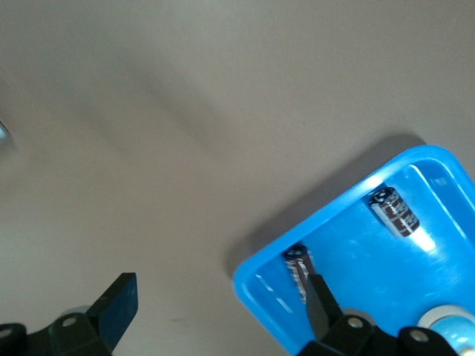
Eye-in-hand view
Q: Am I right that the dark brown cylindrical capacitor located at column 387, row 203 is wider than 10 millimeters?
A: Yes.
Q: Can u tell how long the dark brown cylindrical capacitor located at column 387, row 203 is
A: 52 millimeters.
